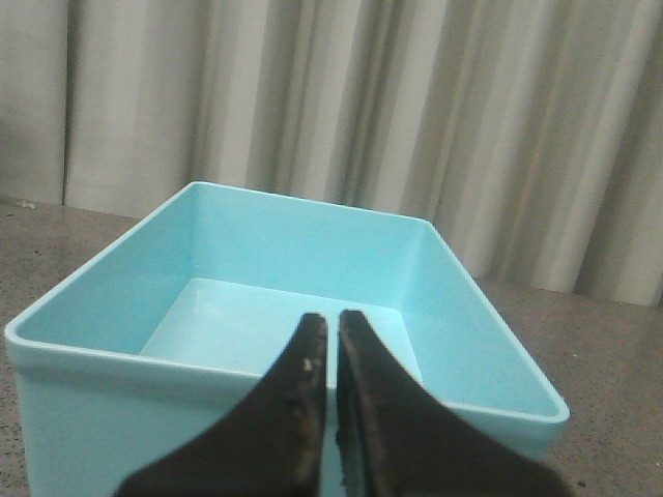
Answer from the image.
Measured from the camera, is the blue box @ (434, 270) farther than the surface at (409, 383)?
(a) Yes (b) No
Answer: a
Where along the depth axis is the surface at (272, 20), counting from the camera?
(a) 38 cm (b) 60 cm
Answer: b
From the camera's point of view, is the surface at (574, 187) more than 100 cm away?
(a) Yes (b) No
Answer: b
I need to know if the surface at (249, 233) is closer than 20 cm to the camera.
(a) No (b) Yes
Answer: a
distance camera the surface at (9, 95)
(a) 88 cm (b) 62 cm
Answer: b
